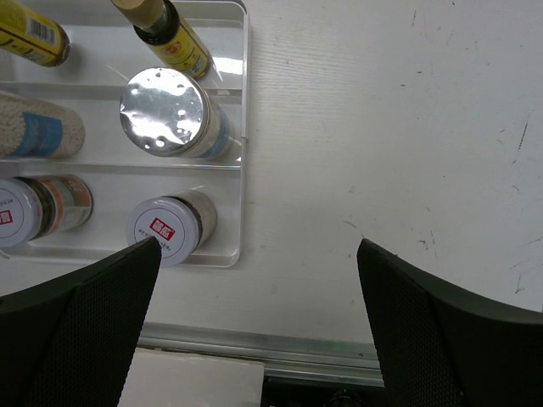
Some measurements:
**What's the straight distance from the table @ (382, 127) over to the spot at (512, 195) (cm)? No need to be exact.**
16

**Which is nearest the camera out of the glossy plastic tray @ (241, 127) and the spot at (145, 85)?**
spot at (145, 85)

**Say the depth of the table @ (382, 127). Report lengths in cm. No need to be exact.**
36

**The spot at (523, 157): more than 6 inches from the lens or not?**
yes

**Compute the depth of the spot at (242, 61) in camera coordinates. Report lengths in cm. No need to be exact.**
36

